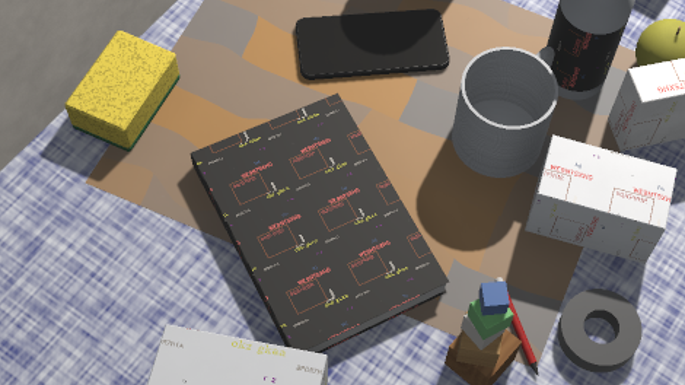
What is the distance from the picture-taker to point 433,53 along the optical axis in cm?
111.2

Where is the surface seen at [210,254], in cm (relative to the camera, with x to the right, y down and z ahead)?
(-11.7, 5.5, 101.7)

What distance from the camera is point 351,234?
3.281 ft

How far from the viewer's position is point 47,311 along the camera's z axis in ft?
3.251

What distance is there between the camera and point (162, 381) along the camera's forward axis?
891 millimetres

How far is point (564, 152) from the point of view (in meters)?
0.985

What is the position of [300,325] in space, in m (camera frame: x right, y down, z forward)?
(-0.035, 0.113, 0.959)

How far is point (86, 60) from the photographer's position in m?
1.679

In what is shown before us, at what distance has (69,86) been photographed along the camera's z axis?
167.9 cm

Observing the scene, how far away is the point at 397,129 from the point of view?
1.080 m

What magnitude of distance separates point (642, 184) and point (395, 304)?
0.240m

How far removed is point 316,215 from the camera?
3.309 feet

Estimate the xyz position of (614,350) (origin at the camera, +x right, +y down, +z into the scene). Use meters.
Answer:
(0.234, 0.137, 0.955)
